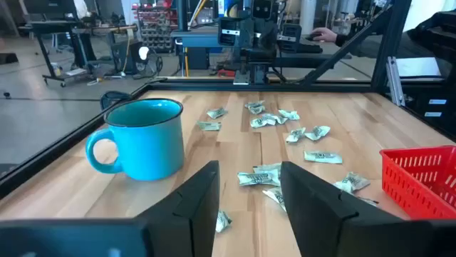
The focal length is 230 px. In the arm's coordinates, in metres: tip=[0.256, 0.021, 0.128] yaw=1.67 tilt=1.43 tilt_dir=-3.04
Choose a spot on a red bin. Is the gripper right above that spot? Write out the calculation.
Red bin: pixel (418, 172)
Going straight down, the gripper lands: below the picture
Gap right in the picture ≈ 0.248 m
Gap up in the picture ≈ 0.163 m
Picture right, in the arm's axes = (cos(yaw), sin(yaw)) = (cos(1.67), sin(1.67)) = (-0.099, 0.995)
Picture up, in the arm's axes = (-sin(yaw), cos(yaw)) = (-0.995, -0.099)
Move = gap right × picture right + gap up × picture up = 0.248 × (-0.099, 0.995) + 0.163 × (-0.995, -0.099) = (-0.187, 0.231) m
Target = tip + move = (0.256, 0.021) + (-0.187, 0.231) = (0.069, 0.252) m
Length of the move = √((-0.187)² + 0.231²) = 0.297 m
Lined up (within 0.02 m)? 0.297 ≥ 0.02, so no
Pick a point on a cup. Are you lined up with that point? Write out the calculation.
Cup: pixel (144, 129)
Going straight down, the gripper lands: below the picture
Gap right in the picture ≈ -0.122 m
Gap up in the picture ≈ 0.179 m
Picture right, in the arm's axes = (cos(yaw), sin(yaw)) = (cos(1.67), sin(1.67)) = (-0.099, 0.995)
Picture up, in the arm's axes = (-sin(yaw), cos(yaw)) = (-0.995, -0.099)
Move = gap right × picture right + gap up × picture up = -0.122 × (-0.099, 0.995) + 0.179 × (-0.995, -0.099) = (-0.166, -0.139) m
Target = tip + move = (0.256, 0.021) + (-0.166, -0.139) = (0.090, -0.118) m
Length of the move = √((-0.166)² + (-0.139)²) = 0.217 m
Lined up (within 0.02 m)? 0.217 ≥ 0.02, so no
